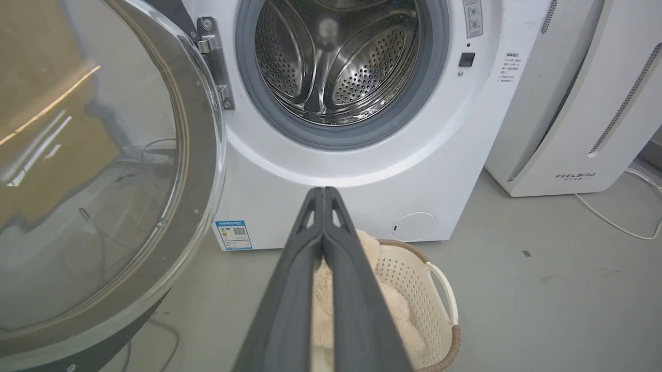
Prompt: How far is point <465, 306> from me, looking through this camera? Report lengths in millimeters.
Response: About 559 millimeters from the camera.

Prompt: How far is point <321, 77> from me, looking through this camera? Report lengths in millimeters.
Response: About 774 millimeters from the camera.

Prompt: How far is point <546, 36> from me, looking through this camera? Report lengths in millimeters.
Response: About 632 millimeters from the camera.

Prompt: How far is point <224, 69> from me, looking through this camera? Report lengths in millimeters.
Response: About 401 millimeters from the camera.

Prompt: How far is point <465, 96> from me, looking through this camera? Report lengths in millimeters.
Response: About 445 millimeters from the camera.

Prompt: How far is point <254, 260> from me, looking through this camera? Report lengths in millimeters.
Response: About 666 millimeters from the camera.

